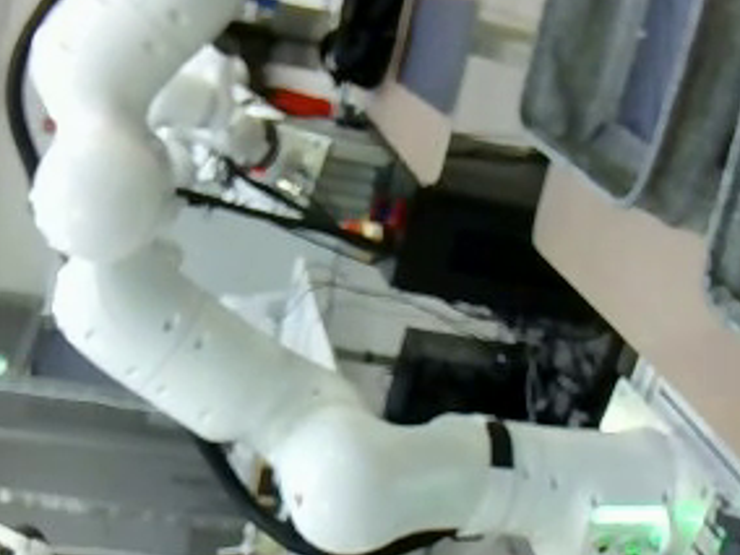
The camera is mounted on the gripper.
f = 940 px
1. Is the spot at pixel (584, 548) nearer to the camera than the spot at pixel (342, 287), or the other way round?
the spot at pixel (584, 548)
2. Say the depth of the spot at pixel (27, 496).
approx. 4.41 m
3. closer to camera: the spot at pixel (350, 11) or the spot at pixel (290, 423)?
the spot at pixel (290, 423)
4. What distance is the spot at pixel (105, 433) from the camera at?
approx. 5.07 m
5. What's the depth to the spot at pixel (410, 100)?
approx. 2.21 m
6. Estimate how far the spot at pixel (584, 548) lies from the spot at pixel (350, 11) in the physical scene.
approx. 1.89 m
